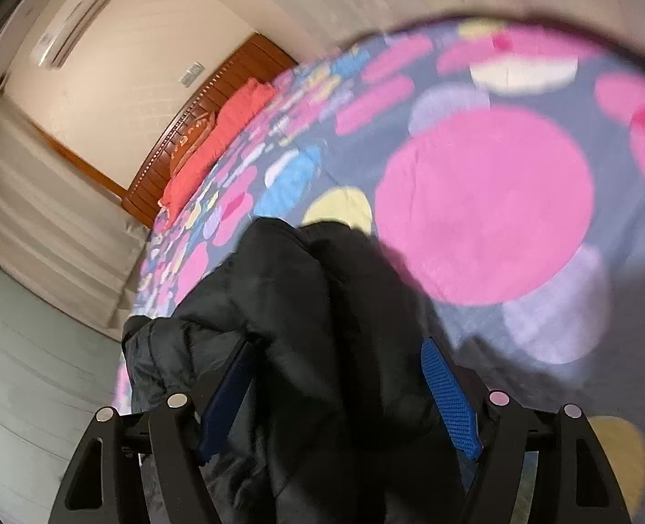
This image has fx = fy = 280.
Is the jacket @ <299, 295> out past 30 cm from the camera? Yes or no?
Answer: no
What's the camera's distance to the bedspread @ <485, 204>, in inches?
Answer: It's 5.7 in away.
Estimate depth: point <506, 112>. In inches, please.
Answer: About 6.3 in from the camera.
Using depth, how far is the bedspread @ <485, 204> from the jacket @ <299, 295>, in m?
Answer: roughly 0.121 m
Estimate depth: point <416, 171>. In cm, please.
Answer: 20.2 cm, roughly.
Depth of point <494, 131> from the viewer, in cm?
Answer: That's 16.1 cm.
